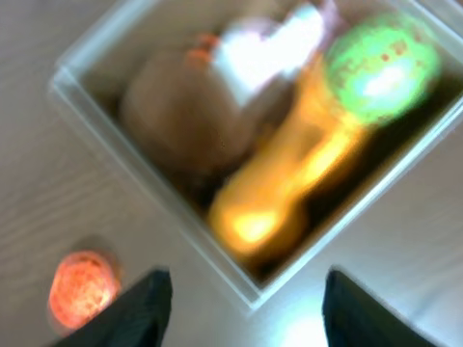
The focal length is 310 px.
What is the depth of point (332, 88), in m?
0.197
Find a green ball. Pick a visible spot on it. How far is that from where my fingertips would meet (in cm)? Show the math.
Where the fingertips would meet: pixel (238, 284), depth ≈ 9.5 cm
Green ball: pixel (381, 59), depth ≈ 17.4 cm
Ahead = object depth − fingertip depth = 17.4 − 9.5 = 7.9 cm
Right of the fingertips ≈ 7.9 cm
Down from the fingertips ≈ -9.8 cm
Distance = √(ahead² + right² + down²) = √(7.9² + 7.9² + (-9.8)²) = 14.9 cm
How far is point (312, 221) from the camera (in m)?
0.219
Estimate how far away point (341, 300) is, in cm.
7.4
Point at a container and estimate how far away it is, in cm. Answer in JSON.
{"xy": [141, 23], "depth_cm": 21.4}
